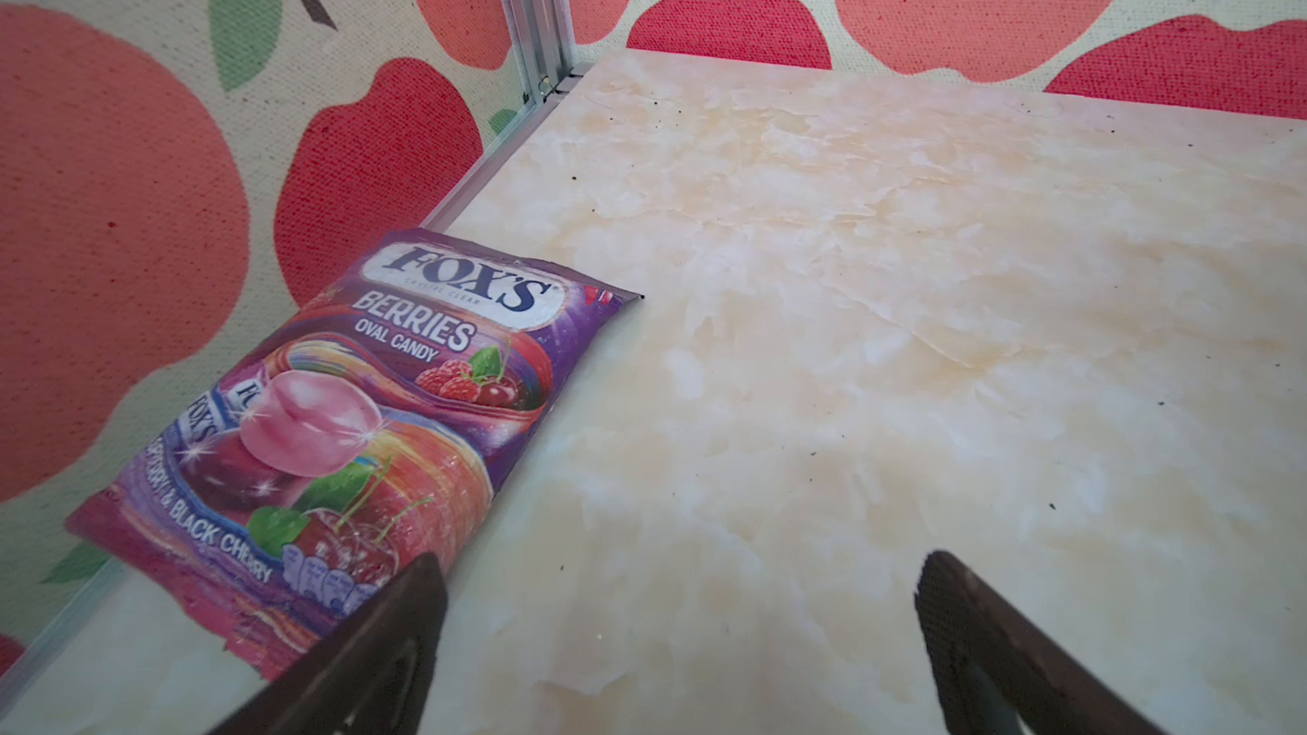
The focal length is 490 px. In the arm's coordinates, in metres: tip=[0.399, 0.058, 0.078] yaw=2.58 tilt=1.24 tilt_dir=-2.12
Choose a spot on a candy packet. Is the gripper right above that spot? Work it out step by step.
Candy packet: pixel (357, 426)
Where the gripper would land: (690, 656)
Error right in the image ≈ -0.107 m
Error up in the image ≈ 0.056 m
Image right, in the arm's axes = (cos(yaw), sin(yaw)) = (cos(2.58), sin(2.58)) = (-0.846, 0.533)
Image up, in the arm's axes = (-sin(yaw), cos(yaw)) = (-0.533, -0.846)
Move = error right · image right + error up · image up = -0.107 · (-0.846, 0.533) + 0.056 · (-0.533, -0.846) = (0.061, -0.104) m
Target = tip + move = (0.399, 0.058) + (0.061, -0.104) = (0.460, -0.046) m
Distance to move = √(0.061² + (-0.104)²) = 0.121 m
Lined up (within 0.02 m)? 0.121 ≥ 0.02, so no
